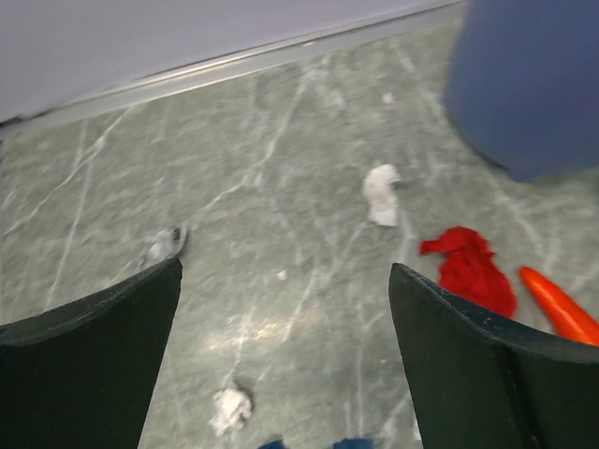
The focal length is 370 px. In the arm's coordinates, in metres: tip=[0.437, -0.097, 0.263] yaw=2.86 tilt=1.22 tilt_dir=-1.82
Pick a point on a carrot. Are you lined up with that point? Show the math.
Carrot: at (573, 323)
Going straight down, the gripper lands at: (311, 323)
Offset right in the picture ≈ 0.244 m
Offset up in the picture ≈ -0.002 m
Picture right, in the arm's axes = (cos(yaw), sin(yaw)) = (cos(2.86), sin(2.86)) = (-0.961, 0.278)
Picture up, in the arm's axes = (-sin(yaw), cos(yaw)) = (-0.278, -0.961)
Move = offset right · picture right + offset up · picture up = 0.244 · (-0.961, 0.278) + (-0.002) · (-0.278, -0.961) = (-0.234, 0.070) m
Goal = tip + move = (0.437, -0.097) + (-0.234, 0.070) = (0.203, -0.027) m
Length of the move = √((-0.234)² + 0.070²) = 0.244 m
Lined up (within 0.02 m)? 0.244 ≥ 0.02, so no
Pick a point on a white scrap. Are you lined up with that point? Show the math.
White scrap: at (377, 187)
Going straight down, the gripper lands at: (311, 323)
Offset right in the picture ≈ 0.073 m
Offset up in the picture ≈ 0.140 m
Picture right, in the arm's axes = (cos(yaw), sin(yaw)) = (cos(2.86), sin(2.86)) = (-0.961, 0.278)
Picture up, in the arm's axes = (-sin(yaw), cos(yaw)) = (-0.278, -0.961)
Move = offset right · picture right + offset up · picture up = 0.073 · (-0.961, 0.278) + 0.140 · (-0.278, -0.961) = (-0.109, -0.114) m
Goal = tip + move = (0.437, -0.097) + (-0.109, -0.114) = (0.328, -0.211) m
Length of the move = √((-0.109)² + (-0.114)²) = 0.158 m
Lined up (within 0.02 m)? 0.158 ≥ 0.02, so no
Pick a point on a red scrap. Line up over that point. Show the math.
Red scrap: at (469, 271)
Going straight down, the gripper lands at: (311, 323)
Offset right in the picture ≈ 0.153 m
Offset up in the picture ≈ 0.045 m
Picture right, in the arm's axes = (cos(yaw), sin(yaw)) = (cos(2.86), sin(2.86)) = (-0.961, 0.278)
Picture up, in the arm's axes = (-sin(yaw), cos(yaw)) = (-0.278, -0.961)
Move = offset right · picture right + offset up · picture up = 0.153 · (-0.961, 0.278) + 0.045 · (-0.278, -0.961) = (-0.160, -0.001) m
Goal = tip + move = (0.437, -0.097) + (-0.160, -0.001) = (0.277, -0.098) m
Length of the move = √((-0.160)² + (-0.001)²) = 0.160 m
Lined up to begin with (within 0.02 m)? 0.160 ≥ 0.02, so no
